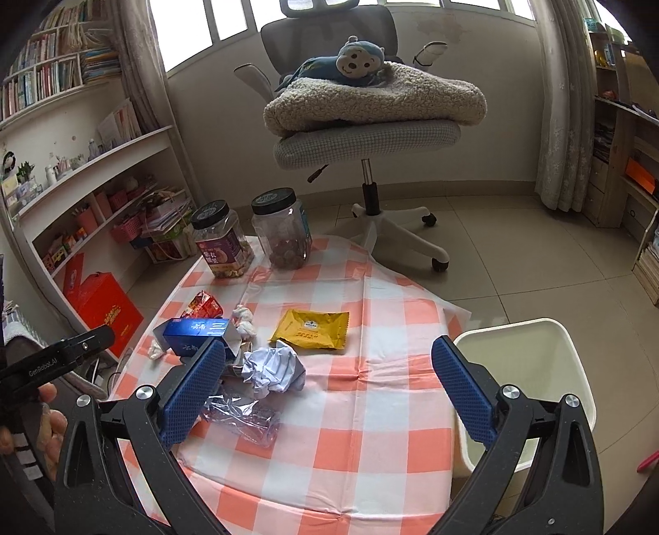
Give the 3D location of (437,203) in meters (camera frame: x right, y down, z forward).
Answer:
(0.566, -0.345, 1.218)

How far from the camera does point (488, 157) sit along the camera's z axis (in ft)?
3.563

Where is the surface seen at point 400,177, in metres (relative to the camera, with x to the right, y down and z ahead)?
(0.382, -0.490, 1.265)

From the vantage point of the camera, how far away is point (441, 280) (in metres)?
0.793

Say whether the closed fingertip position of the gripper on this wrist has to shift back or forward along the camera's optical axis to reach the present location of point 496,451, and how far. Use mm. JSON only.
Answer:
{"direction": "back", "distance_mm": 88}

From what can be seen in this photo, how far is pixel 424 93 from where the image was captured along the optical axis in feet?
1.426

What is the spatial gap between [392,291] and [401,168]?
1013 millimetres

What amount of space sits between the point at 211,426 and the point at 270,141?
4.265ft

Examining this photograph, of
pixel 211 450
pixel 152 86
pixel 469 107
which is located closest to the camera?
pixel 211 450

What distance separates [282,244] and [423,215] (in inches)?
28.59

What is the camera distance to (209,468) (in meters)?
0.237

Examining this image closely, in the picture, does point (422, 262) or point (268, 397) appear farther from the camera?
point (422, 262)

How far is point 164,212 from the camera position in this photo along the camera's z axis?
113.9 cm

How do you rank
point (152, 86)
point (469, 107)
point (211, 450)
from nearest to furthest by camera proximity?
point (211, 450) → point (469, 107) → point (152, 86)

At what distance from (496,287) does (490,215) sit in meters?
0.510

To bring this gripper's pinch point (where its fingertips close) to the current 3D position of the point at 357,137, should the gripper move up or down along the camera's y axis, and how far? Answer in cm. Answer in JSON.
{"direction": "up", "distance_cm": 31.5}

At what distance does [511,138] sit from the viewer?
981 mm

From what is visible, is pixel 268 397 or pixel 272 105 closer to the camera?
pixel 268 397

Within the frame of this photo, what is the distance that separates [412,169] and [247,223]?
1003 mm

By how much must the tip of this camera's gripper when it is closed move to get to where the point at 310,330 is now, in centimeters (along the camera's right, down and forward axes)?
(-3.2, 6.4, 27.7)

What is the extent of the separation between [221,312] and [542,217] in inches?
56.04

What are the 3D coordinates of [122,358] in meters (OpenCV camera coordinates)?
(-0.891, 0.387, 0.772)

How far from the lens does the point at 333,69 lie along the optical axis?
1.615ft

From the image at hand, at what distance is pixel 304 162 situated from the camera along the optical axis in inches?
20.47

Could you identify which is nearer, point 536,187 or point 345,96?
point 345,96

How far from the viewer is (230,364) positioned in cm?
34.1

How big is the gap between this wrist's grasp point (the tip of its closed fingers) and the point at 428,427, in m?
0.230
